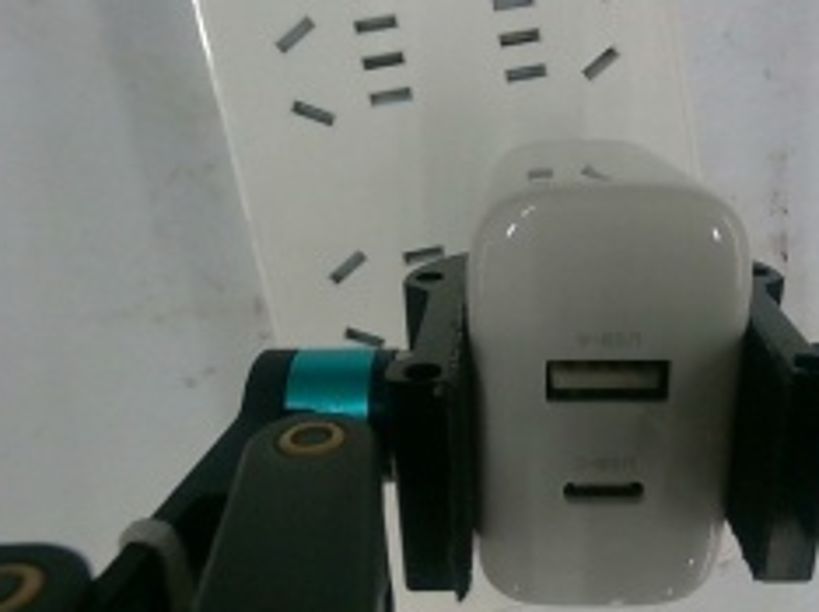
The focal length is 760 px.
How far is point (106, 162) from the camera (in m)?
0.161
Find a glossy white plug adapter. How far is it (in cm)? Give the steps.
Location: (610, 264)
Edge pixels: (481, 372), (736, 372)
Apparent span = 736 - 481 = 255 px
Actual span ≈ 3.2 cm
Distance = focal length * actual span / apparent span = 760 * 3.2 / 255 = 9.5 cm
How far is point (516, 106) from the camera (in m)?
0.142
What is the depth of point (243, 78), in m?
0.135
